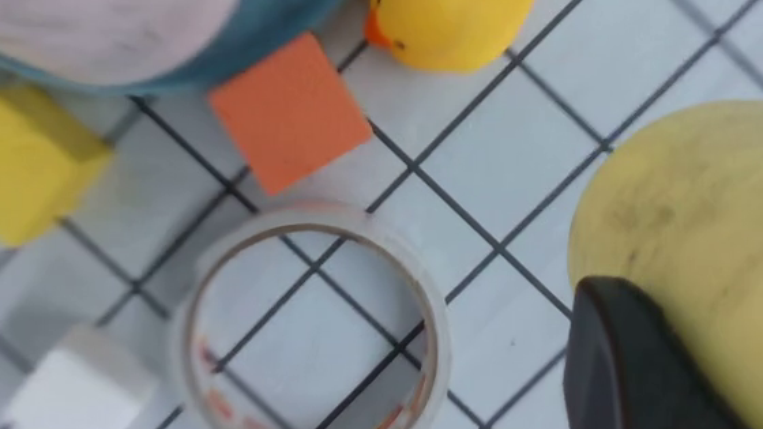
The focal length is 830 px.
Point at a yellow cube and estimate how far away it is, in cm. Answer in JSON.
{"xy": [17, 164], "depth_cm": 25.9}
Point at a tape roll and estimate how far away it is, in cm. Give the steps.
Pixel: (235, 425)
Edges: (170, 326), (447, 326)
Apparent size = 447 - 170 = 277 px
True size ≈ 9.7 cm
Distance = focal length · true size / apparent size = 830 · 9.7 / 277 = 29.1 cm
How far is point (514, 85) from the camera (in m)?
0.287
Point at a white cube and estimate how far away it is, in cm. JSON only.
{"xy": [89, 388], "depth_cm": 27.3}
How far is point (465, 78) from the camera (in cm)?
28.6
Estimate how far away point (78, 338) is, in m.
0.279
